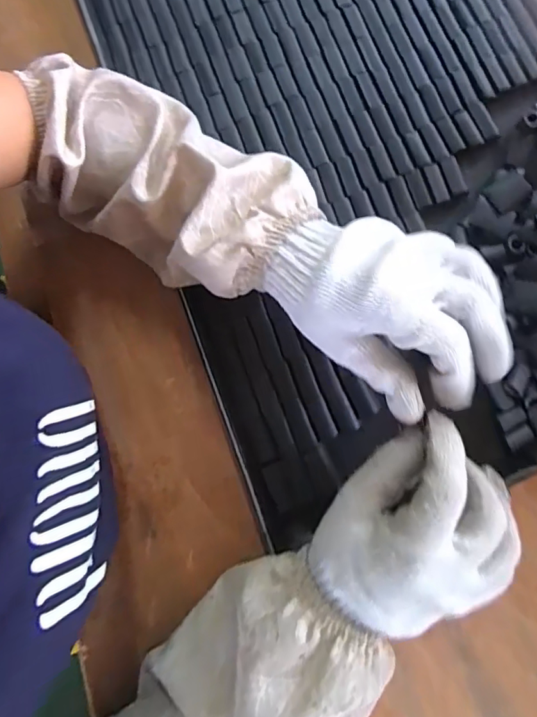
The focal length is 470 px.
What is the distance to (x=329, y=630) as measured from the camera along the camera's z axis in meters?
0.299

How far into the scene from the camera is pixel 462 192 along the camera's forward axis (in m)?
0.337

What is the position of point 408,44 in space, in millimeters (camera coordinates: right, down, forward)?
(118, -265, 334)

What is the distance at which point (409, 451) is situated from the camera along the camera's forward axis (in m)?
0.289

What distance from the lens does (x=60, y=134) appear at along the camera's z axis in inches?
11.23

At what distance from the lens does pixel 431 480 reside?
0.852 ft

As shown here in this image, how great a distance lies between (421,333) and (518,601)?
22.8cm

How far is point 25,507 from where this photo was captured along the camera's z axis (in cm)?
28.3

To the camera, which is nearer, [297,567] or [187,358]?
[297,567]

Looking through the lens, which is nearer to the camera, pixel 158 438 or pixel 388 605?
pixel 388 605

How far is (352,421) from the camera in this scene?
36.0 cm

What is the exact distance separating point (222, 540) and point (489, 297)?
0.251 metres

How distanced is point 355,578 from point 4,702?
0.163 meters

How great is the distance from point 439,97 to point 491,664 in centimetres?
41.0

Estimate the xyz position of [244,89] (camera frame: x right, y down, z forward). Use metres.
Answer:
(-0.021, -0.224, 0.354)

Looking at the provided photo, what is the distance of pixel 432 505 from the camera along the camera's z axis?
0.842ft

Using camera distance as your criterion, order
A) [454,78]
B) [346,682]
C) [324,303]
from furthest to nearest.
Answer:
[454,78] > [346,682] > [324,303]

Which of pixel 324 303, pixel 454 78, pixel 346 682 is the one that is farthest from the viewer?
pixel 454 78

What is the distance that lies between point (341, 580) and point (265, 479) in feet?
0.326

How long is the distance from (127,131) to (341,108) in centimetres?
16.8

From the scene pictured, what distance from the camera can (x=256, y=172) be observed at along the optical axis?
0.931 ft

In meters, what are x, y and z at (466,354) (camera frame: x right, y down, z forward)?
(0.109, -0.005, 0.254)

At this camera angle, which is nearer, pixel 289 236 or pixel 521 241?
pixel 289 236
